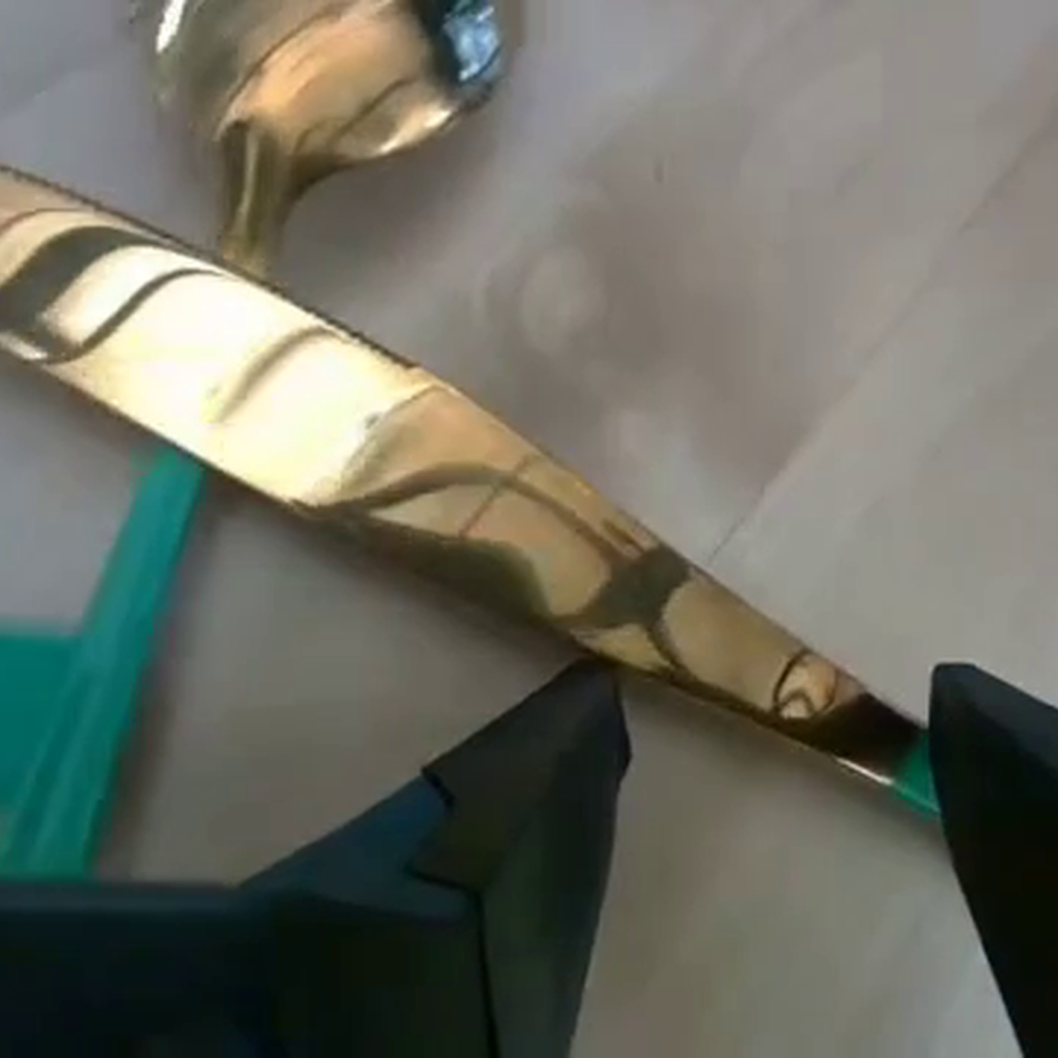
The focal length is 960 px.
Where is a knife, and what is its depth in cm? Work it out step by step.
Position in the image: (310, 412)
Endpoints: (296, 515), (383, 352)
Size in the image = √((383 - 296)² + (515 - 352)²) = 185 px
Actual size ≈ 1.9 cm
Distance from the camera = focal length · actual size / size in the image = 960 · 1.9 / 185 = 9.9 cm
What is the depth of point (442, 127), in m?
0.11
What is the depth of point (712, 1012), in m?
0.10
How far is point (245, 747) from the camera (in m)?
0.09
